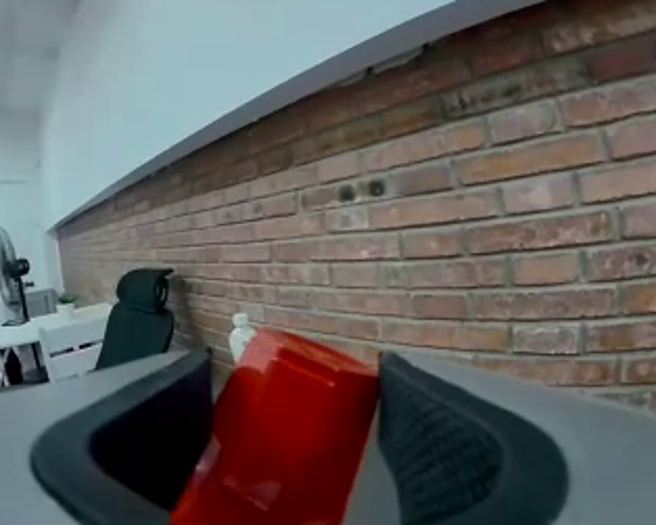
Let me know the depth of the red cup seen at (272, 469). Report lengths in cm.
9.9cm.

Let me know the depth of pixel (314, 475). Report lengths in cm.
10.2cm.

Let me know the depth of pixel (306, 86). Report lengths in cm.
56.7cm.

Let me know the depth of pixel (63, 413). Report lengths in cm.
5.2cm.

Let me know the depth of pixel (391, 70). Report lengths in cm.
53.7cm.

Let me know the depth of pixel (481, 132). Report lengths in cm.
48.1cm.

Which one is more distant from the lens: pixel (61, 124) or pixel (329, 375)?
Pixel (61, 124).

